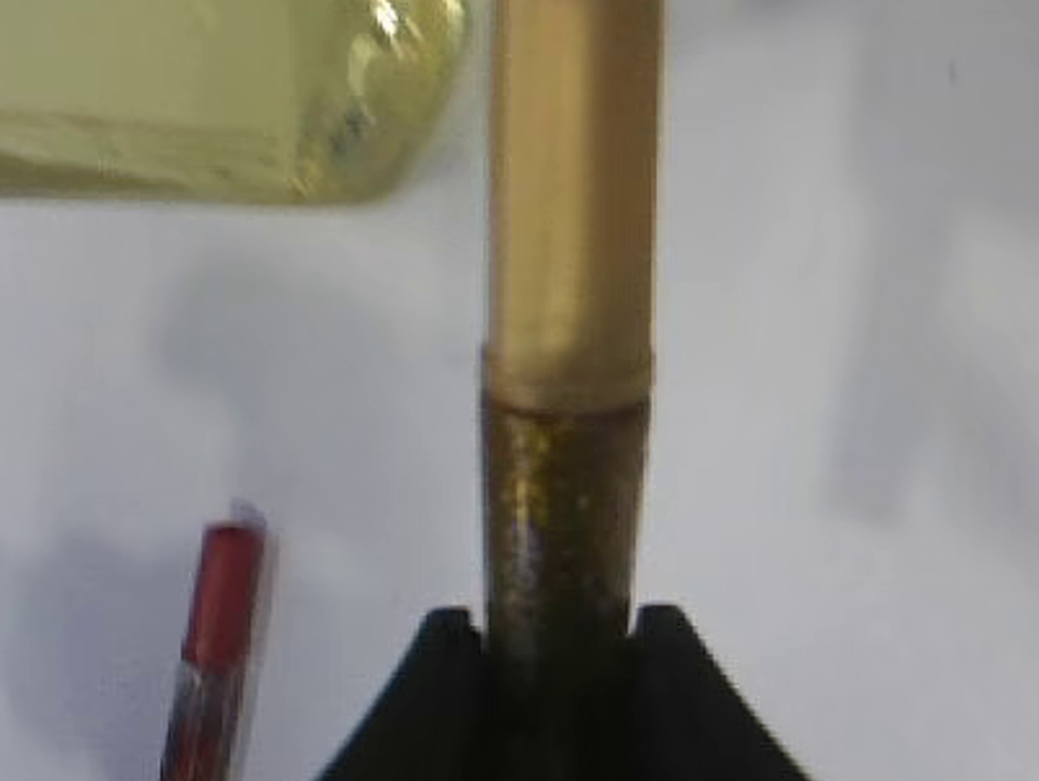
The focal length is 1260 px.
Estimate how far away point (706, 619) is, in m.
0.258
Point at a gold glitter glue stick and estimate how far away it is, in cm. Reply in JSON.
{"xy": [569, 272], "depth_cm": 8.7}
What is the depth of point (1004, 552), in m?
0.227
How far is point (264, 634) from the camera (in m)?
0.322
